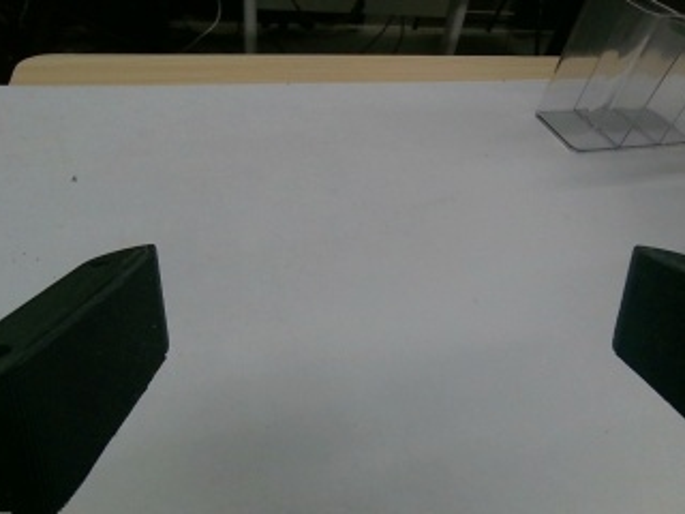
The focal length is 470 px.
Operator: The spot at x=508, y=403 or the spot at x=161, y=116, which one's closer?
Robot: Closer: the spot at x=508, y=403
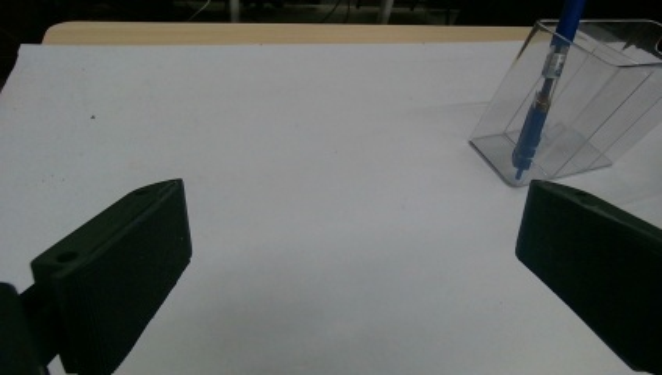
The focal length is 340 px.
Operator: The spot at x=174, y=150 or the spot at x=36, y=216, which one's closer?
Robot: Closer: the spot at x=36, y=216
